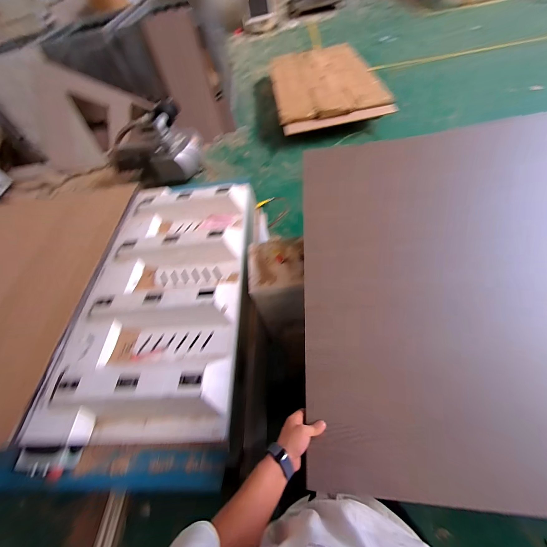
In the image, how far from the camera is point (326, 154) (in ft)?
3.281

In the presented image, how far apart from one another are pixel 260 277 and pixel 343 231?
42.4 centimetres

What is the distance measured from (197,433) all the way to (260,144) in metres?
2.642

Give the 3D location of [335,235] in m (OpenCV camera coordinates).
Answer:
(0.280, -0.171, 1.092)

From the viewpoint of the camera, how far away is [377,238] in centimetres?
103.5

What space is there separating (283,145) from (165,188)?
5.560 feet

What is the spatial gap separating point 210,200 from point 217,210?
0.192 ft

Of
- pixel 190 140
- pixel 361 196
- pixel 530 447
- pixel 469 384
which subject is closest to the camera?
pixel 530 447

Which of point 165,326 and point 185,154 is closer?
point 165,326

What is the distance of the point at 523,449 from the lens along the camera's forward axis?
63.5 cm

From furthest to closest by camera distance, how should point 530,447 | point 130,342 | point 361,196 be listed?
point 361,196
point 130,342
point 530,447

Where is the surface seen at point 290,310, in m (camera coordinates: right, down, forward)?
(0.081, 0.182, 1.177)

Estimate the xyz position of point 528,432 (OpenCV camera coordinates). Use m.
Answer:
(0.673, 0.421, 0.638)

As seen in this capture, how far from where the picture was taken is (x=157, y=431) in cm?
75.4

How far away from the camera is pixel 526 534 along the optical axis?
1.022m

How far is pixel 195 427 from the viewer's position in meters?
0.747

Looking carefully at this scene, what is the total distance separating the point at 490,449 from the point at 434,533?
2.542ft

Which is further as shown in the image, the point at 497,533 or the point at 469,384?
the point at 497,533

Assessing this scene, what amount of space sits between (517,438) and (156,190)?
1.699 metres

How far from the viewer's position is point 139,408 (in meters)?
0.754

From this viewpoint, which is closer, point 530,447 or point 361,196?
point 530,447

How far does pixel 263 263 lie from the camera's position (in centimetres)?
101.3

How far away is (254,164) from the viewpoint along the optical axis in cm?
260.2
